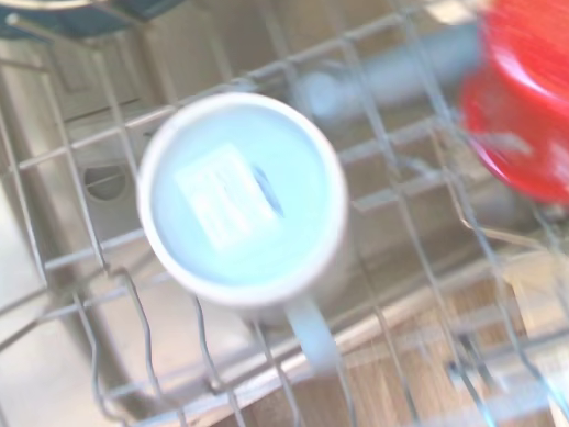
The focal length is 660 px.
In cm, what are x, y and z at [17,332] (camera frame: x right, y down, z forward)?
(-19.4, 8.6, 47.6)

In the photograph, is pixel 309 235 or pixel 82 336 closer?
pixel 309 235

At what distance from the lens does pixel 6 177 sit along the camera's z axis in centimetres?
46.9

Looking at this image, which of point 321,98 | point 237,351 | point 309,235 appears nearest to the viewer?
point 309,235

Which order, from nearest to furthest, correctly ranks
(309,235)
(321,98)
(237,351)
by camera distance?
(309,235), (321,98), (237,351)

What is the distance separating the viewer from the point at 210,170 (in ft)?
0.841

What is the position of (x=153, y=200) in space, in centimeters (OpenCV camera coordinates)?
(-5.1, -0.5, 25.5)

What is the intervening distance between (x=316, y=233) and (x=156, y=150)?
0.230 ft

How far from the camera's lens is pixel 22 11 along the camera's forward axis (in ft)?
1.019

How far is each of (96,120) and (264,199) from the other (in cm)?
25.7

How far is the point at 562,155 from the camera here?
0.277m

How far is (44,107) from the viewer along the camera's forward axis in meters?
0.469

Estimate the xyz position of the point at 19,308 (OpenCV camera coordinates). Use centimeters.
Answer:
(-19.2, 6.9, 47.6)

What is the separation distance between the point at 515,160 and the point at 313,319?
124mm

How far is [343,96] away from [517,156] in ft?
0.335

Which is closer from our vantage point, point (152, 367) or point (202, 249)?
point (202, 249)

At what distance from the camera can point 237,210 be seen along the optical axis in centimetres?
25.5

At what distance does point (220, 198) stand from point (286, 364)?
0.899ft

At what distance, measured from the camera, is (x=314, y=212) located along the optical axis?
250mm

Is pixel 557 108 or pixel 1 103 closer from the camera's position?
pixel 557 108

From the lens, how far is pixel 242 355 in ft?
1.639

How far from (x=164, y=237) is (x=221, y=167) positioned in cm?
3.5

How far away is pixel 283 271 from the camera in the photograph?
0.810 feet
